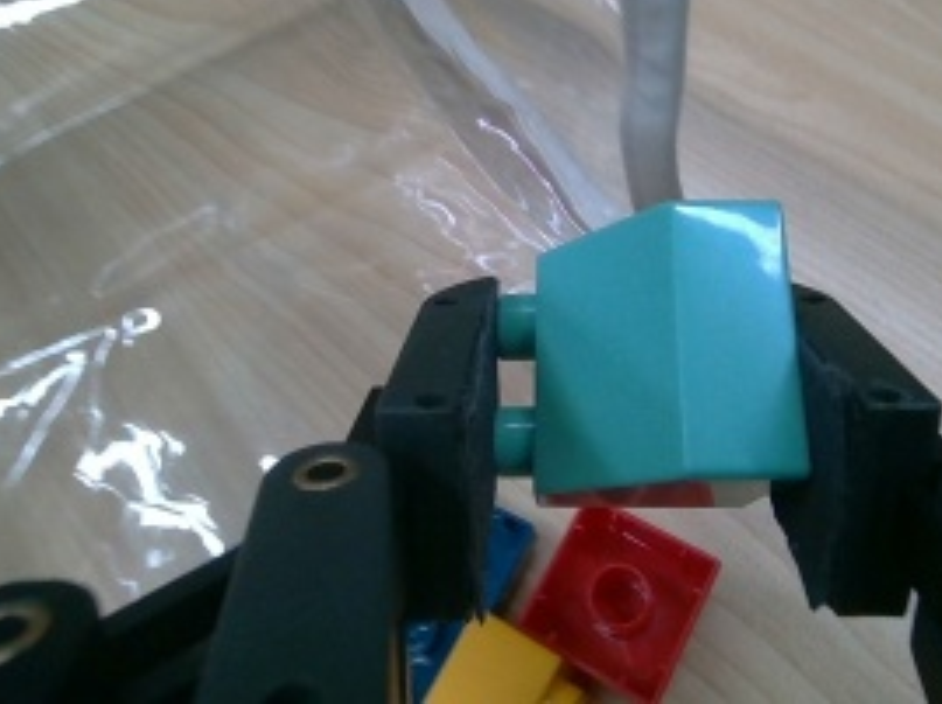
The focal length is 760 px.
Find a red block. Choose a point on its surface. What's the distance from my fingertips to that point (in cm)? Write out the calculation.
Where the fingertips would meet: at (619, 328), depth ≈ 11.2 cm
Red block: at (614, 607), depth ≈ 15.6 cm
Ahead = object depth − fingertip depth = 15.6 − 11.2 = 4.4 cm
Right of the fingertips ≈ 0.3 cm
Down from the fingertips ≈ 6.0 cm
Straight-line distance = √(ahead² + right² + down²) = √(4.4² + 0.3² + 6.0²) = 7.4 cm
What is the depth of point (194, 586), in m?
0.065
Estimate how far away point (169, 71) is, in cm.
28.8
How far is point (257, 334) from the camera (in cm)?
22.3
